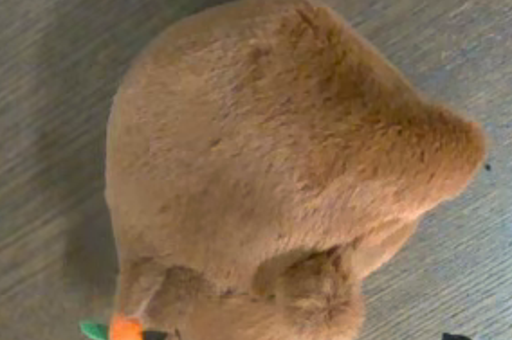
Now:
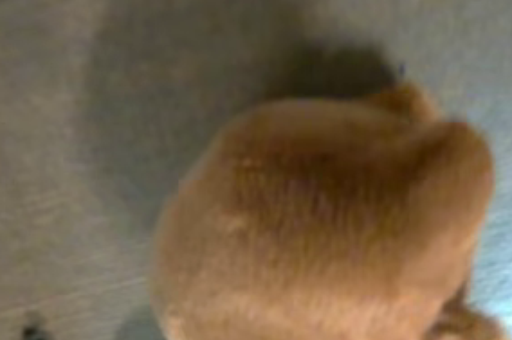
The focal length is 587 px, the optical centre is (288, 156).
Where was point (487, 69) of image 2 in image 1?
out of view
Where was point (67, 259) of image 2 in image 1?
out of view
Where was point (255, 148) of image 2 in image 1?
moved
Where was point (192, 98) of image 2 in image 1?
hidden
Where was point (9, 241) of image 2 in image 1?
out of view
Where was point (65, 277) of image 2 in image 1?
out of view
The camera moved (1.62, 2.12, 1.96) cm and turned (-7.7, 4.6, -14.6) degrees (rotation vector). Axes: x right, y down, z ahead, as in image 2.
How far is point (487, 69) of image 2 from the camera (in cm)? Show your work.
Same point in image 1: out of view, so can't triangulate
Estimated depth ≈ 19.5 cm
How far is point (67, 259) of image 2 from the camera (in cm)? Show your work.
Same point in image 1: out of view, so can't triangulate
Estimated depth ≈ 21.4 cm
